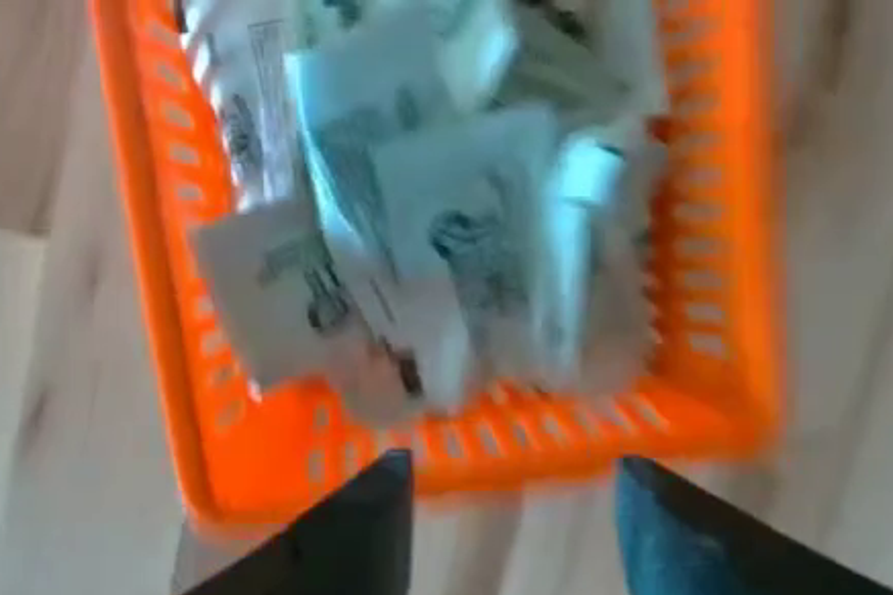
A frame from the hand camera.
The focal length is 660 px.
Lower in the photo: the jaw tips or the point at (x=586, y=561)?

The point at (x=586, y=561).

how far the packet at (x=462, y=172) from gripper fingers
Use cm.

Around 6.0 cm.

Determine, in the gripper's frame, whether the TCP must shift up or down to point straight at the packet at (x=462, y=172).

Up.

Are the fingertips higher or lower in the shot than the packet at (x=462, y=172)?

Lower.

